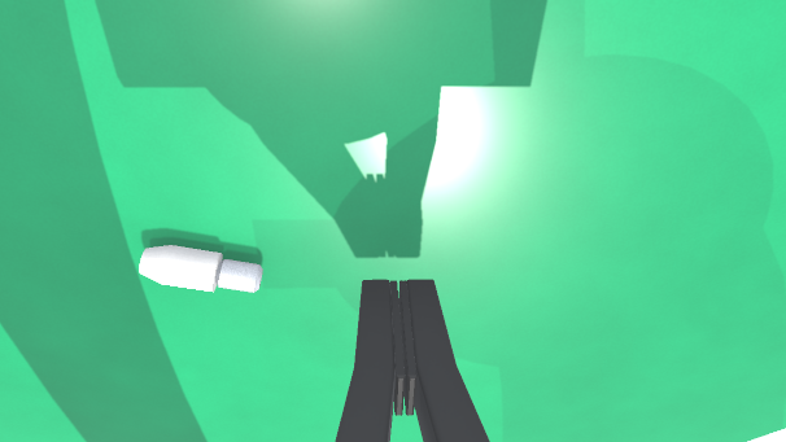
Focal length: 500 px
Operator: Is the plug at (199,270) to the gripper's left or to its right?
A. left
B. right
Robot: A
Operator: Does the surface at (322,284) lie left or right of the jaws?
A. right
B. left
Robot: B
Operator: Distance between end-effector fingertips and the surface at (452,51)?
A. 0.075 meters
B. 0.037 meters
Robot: A
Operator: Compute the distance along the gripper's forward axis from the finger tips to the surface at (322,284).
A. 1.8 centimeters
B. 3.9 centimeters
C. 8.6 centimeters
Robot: A
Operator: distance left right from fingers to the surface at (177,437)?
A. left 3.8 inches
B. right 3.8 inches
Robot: A
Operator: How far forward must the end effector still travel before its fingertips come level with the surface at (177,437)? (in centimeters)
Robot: 2.1 centimeters.
